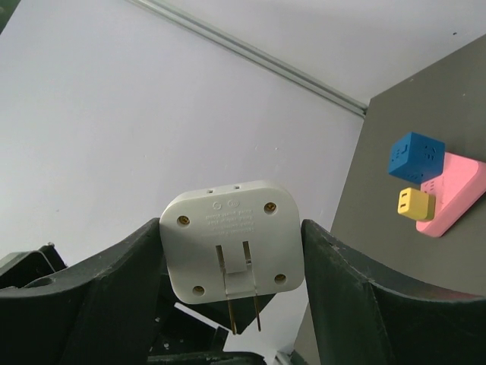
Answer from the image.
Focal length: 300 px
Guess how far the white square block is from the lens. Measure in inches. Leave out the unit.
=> 5.3
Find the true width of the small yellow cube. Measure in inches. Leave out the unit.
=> 2.1
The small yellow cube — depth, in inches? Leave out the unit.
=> 17.6
